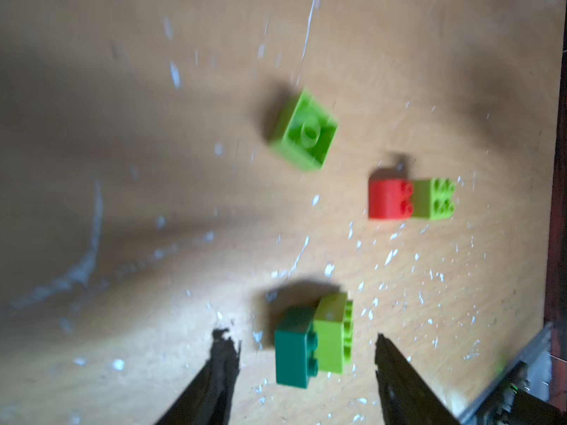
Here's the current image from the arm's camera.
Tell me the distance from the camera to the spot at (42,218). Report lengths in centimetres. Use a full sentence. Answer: The spot at (42,218) is at a depth of 11.0cm.
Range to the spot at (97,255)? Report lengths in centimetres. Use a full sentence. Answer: From the lens, the spot at (97,255) is about 12.0cm away.
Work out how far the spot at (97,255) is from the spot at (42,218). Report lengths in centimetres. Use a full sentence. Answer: The distance from the spot at (97,255) to the spot at (42,218) is 2.4cm.
